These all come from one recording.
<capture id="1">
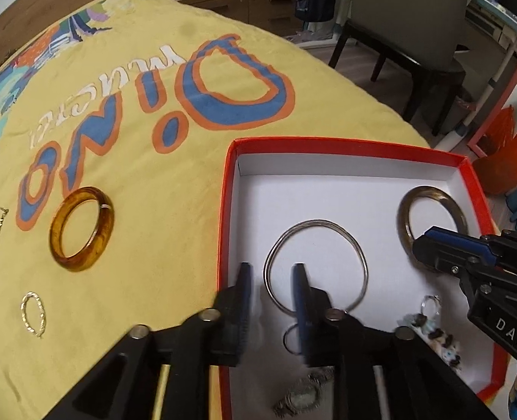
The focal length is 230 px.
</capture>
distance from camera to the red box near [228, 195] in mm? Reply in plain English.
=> The camera is 137 mm from the red box near [228, 195].
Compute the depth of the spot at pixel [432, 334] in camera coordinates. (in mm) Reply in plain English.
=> 114 mm from the camera.
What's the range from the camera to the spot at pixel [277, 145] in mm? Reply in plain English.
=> 151 mm, roughly.
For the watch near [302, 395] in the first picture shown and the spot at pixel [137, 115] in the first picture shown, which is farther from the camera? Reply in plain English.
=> Farther: the spot at pixel [137, 115] in the first picture shown
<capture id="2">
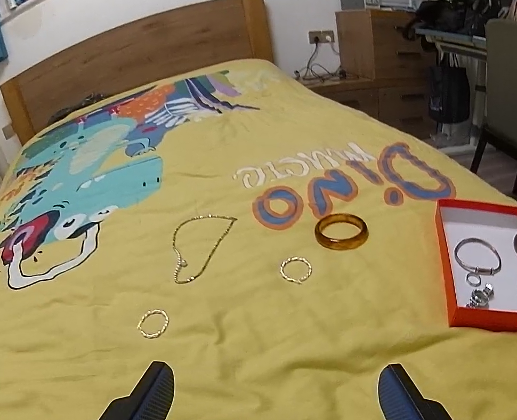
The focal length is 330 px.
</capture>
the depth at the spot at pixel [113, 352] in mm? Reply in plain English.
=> Close to 339 mm.
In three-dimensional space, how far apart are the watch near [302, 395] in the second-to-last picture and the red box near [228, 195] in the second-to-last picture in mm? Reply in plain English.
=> I get 131 mm.
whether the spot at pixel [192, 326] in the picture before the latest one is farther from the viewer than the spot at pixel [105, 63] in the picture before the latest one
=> nope
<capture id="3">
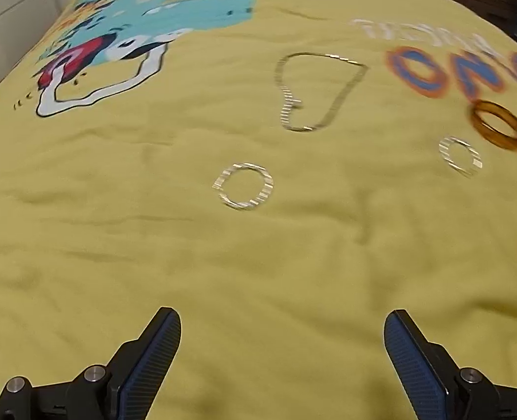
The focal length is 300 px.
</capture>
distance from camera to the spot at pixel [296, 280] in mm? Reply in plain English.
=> Roughly 181 mm.
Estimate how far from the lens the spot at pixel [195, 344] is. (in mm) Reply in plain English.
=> I'd estimate 165 mm.
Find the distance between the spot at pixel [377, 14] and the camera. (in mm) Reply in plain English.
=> 438 mm or so.
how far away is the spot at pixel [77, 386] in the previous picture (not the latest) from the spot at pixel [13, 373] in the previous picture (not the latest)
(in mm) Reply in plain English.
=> Close to 138 mm.
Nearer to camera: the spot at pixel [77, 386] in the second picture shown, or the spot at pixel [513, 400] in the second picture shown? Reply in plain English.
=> The closer one is the spot at pixel [513, 400] in the second picture shown.
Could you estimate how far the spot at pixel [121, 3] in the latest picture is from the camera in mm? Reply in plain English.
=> That's 712 mm.
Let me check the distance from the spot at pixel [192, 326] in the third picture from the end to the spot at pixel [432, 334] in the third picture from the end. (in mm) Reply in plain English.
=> ~160 mm
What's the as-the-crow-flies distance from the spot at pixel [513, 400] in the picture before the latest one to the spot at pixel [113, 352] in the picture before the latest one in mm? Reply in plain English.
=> Around 445 mm, point to point.
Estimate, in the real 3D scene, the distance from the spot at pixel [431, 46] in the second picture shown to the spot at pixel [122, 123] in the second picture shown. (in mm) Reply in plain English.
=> It's about 1546 mm.
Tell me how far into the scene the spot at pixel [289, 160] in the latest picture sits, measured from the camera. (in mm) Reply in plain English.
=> Roughly 235 mm from the viewpoint.
